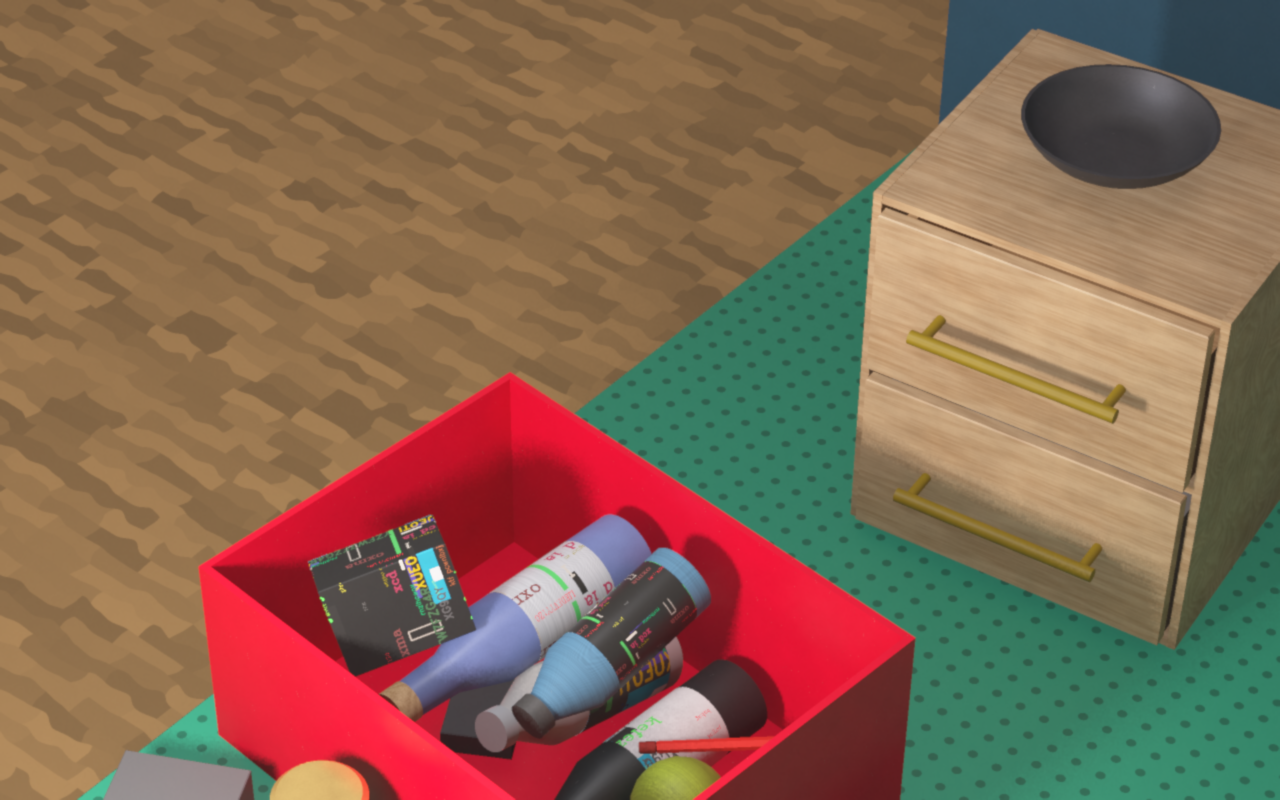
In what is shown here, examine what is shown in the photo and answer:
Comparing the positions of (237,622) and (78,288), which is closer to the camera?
(237,622)

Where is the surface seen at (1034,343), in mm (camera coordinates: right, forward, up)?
(285, 2165, 41)

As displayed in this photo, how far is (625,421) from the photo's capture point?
8.115 feet

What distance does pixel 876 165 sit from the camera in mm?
3792

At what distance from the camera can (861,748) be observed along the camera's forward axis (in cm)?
206.3

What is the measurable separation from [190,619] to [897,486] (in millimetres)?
1085

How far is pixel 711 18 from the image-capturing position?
159.33 inches

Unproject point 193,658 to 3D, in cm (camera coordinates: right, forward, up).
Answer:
(-46.4, 311.7, -26.9)

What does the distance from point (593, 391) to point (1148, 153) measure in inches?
51.83

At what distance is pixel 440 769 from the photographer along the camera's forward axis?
1.971 metres

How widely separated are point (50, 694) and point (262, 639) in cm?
107.0

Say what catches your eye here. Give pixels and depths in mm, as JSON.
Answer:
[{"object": "box", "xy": [392, 596], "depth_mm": 2062}, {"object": "pencil", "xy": [702, 745], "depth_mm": 2102}]

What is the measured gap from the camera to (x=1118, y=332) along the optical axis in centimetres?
211.5

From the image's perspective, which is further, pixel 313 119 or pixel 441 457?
pixel 313 119

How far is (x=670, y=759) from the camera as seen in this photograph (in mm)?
2069

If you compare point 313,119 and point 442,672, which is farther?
point 313,119

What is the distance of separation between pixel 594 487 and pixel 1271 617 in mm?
533

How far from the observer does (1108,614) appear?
2.277 m
